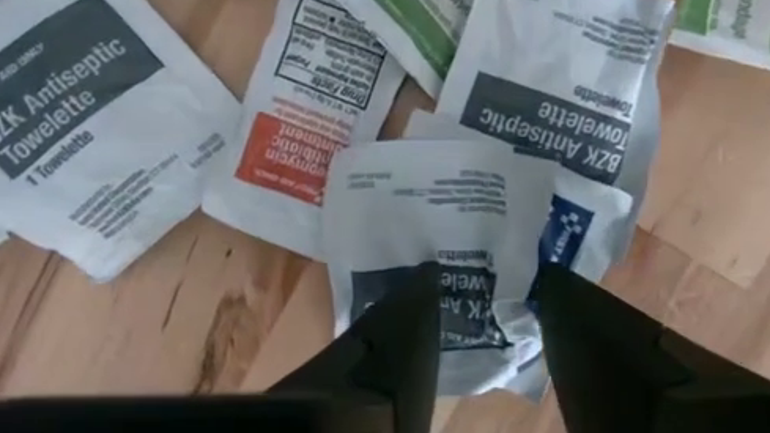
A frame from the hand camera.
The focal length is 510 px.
<question>Say right or left: which way should the foil at (520, 339) move to be centred horizontally in this photo?</question>
<answer>left</answer>
<question>In the image, does the white towelette packet at (436, 207) appear to the left of the gripper? Yes or no?</question>
<answer>yes</answer>
<question>In this photo, which way must the foil at (520, 339) travel vertically to reach the white towelette packet at (436, 207): up or down?</question>
<answer>up</answer>
